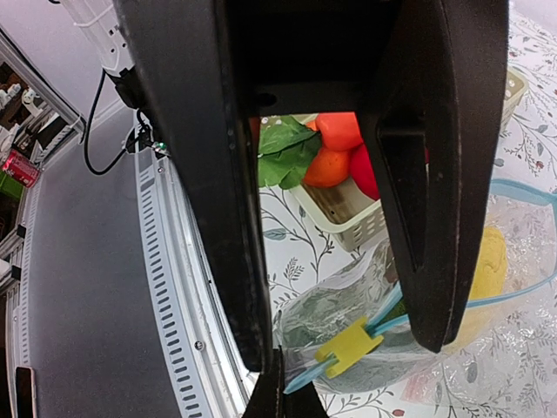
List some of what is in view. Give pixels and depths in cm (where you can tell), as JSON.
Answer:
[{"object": "corn cob", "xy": [489, 262]}, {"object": "light-blue zipper", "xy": [505, 295], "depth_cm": 22.3}, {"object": "orange", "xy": [330, 168], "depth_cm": 28.2}, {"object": "zip-top bag", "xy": [300, 334]}, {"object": "dark green vegetable", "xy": [335, 308]}, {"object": "yellow slider", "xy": [348, 346], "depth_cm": 6.3}]

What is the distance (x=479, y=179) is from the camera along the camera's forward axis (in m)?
0.045

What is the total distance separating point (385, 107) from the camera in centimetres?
7.7

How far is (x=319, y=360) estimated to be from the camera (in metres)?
0.063

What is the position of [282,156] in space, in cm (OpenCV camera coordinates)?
(0.2, -4.4, 25.3)

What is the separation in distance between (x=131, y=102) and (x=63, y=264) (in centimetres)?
30.7

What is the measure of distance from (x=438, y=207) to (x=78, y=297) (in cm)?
49.9

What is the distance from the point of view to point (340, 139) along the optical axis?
248mm

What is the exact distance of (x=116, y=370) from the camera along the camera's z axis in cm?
30.5

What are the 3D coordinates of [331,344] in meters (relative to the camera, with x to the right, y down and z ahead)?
(0.012, 0.032, 0.064)

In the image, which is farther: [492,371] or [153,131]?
[153,131]

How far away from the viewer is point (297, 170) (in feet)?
0.825

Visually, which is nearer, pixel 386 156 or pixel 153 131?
pixel 386 156

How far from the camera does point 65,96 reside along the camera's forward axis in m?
0.550

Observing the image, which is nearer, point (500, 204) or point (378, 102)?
point (378, 102)

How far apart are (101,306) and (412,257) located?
1.419 feet

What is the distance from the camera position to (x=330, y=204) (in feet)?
1.070

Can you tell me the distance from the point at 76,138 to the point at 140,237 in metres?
0.443
